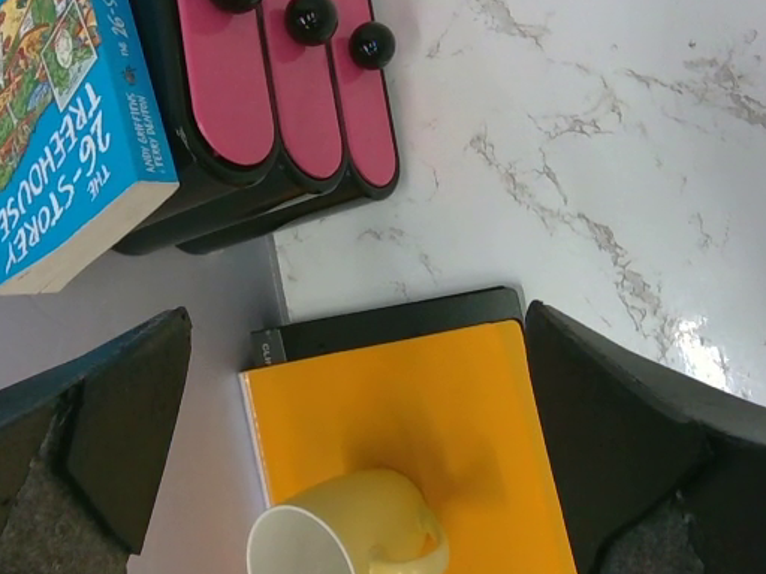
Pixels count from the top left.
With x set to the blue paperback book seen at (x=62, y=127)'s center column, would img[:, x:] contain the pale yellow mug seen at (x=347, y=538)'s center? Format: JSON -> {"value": "yes"}
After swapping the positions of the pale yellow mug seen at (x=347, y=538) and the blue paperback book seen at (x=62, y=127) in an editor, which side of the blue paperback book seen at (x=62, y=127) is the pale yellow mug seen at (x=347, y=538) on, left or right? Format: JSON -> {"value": "left"}
